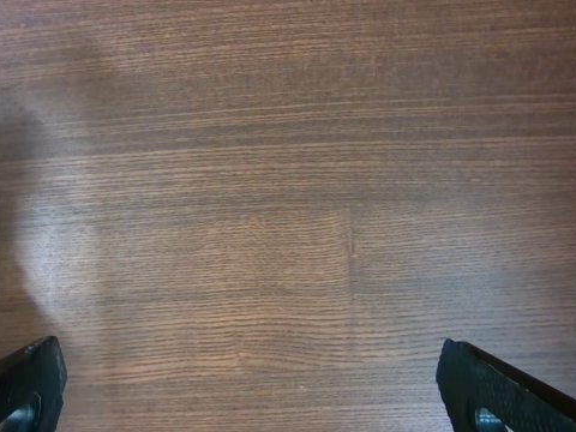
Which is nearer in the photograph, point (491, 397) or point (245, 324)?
point (491, 397)

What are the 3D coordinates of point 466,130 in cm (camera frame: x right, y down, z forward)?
(11.8, -5.7, 26.6)

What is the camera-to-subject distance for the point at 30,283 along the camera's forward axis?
245 millimetres

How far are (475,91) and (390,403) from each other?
0.213 meters

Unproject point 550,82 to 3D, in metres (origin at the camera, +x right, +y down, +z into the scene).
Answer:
(0.175, -0.090, 0.271)

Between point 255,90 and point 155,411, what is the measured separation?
0.723 feet

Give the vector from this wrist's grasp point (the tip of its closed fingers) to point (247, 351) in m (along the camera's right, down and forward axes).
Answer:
(-0.019, 0.053, 0.157)

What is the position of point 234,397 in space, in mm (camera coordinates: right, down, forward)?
(-35, 118, 249)

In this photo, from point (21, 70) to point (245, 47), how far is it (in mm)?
154

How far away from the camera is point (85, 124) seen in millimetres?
252

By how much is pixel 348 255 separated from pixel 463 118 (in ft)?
0.392

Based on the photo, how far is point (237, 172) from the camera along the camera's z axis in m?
0.256

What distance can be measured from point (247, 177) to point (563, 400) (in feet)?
0.687

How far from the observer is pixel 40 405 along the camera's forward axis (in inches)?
3.12

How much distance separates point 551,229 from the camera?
0.266 meters

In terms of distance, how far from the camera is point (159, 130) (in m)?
0.254

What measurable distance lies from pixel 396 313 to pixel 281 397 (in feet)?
0.303

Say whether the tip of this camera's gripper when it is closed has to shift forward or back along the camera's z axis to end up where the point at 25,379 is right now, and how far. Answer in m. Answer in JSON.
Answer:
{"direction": "back", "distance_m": 0.021}

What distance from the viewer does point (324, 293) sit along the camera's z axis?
10.07 inches

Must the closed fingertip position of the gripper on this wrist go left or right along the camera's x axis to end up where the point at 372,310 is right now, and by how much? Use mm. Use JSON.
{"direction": "right", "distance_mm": 61}

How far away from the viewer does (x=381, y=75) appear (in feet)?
0.868

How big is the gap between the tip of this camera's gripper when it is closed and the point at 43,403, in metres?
0.049

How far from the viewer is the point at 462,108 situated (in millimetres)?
267
